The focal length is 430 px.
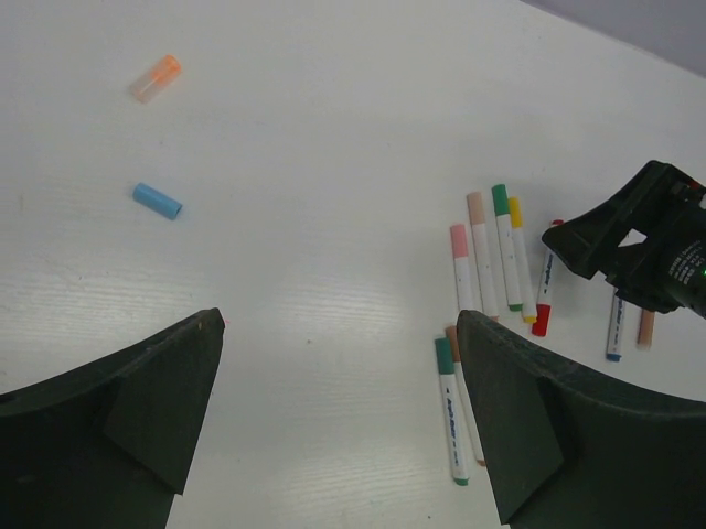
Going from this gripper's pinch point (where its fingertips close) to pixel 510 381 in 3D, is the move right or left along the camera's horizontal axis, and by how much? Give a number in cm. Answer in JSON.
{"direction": "right", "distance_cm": 4.2}

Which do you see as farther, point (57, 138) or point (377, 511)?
point (377, 511)

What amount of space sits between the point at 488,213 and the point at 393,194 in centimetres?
10.1

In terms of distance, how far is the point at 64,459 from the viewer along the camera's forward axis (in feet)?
0.231

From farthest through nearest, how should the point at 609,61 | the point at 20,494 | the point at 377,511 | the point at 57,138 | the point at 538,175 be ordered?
the point at 609,61
the point at 538,175
the point at 377,511
the point at 57,138
the point at 20,494

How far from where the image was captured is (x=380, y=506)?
32.7 centimetres

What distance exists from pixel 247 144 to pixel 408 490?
0.297 meters

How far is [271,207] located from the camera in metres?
0.327

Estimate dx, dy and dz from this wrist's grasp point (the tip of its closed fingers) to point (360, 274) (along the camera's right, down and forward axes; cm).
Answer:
(0.9, -1.3, 19.8)

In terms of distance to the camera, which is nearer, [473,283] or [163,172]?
[163,172]

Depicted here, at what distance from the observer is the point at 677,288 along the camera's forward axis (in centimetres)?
30.0

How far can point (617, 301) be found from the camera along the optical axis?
1.505 feet

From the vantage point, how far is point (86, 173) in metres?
0.281

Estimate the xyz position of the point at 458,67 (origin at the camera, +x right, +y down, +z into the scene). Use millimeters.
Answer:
(100, -198, 419)

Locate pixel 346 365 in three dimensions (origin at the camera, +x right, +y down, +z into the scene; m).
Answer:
(-0.007, 0.073, 0.333)

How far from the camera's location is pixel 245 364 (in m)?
0.304

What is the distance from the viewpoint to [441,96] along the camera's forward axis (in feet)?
1.331

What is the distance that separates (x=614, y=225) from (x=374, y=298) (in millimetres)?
194

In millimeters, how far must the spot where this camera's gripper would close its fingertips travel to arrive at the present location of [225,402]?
184

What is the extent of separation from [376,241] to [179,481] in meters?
0.263

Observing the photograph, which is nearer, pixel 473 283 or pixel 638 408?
pixel 638 408

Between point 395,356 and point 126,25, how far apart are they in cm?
31.5

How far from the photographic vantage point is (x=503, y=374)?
0.347 feet

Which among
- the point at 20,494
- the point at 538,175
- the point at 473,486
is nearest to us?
the point at 20,494

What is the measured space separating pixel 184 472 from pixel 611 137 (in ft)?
1.814

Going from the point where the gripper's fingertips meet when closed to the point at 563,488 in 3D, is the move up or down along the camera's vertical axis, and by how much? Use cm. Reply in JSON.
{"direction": "down", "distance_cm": 2.3}

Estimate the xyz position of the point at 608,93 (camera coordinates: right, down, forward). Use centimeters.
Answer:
(29.9, -21.0, 50.6)
